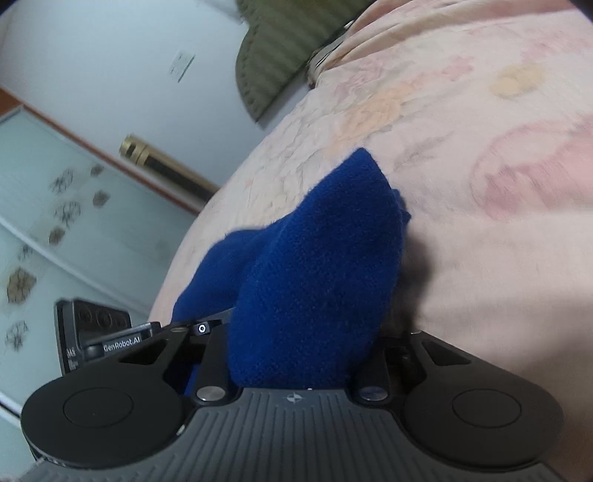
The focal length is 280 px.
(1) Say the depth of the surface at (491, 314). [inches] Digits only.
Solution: 2.9
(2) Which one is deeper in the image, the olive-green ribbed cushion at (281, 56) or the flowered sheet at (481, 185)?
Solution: olive-green ribbed cushion
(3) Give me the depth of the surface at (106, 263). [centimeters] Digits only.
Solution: 117.2
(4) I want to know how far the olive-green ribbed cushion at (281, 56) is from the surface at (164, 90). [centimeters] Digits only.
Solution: 68.2
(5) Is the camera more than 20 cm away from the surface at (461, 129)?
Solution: no
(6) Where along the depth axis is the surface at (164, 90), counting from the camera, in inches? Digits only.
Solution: 48.9
